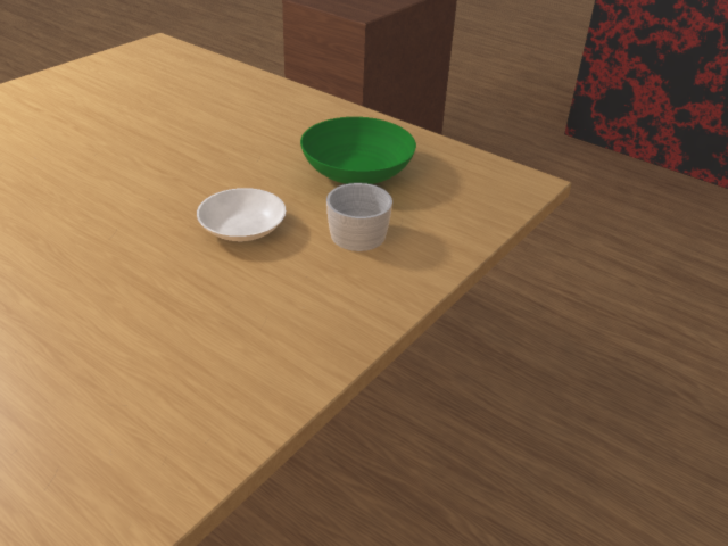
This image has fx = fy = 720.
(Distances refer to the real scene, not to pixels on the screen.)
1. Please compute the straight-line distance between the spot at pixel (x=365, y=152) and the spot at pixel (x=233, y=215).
0.29 meters
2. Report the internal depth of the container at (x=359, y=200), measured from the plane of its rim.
0.06 meters
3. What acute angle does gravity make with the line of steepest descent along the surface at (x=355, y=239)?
8°
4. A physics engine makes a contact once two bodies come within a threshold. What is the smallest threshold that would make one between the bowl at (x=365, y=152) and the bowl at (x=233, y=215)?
0.09 meters
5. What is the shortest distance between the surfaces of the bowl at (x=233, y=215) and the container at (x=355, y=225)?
0.06 meters
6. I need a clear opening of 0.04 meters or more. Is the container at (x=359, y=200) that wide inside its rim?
Yes
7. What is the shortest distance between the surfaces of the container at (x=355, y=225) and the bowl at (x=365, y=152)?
0.05 meters
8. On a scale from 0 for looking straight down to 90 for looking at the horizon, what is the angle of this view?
52°
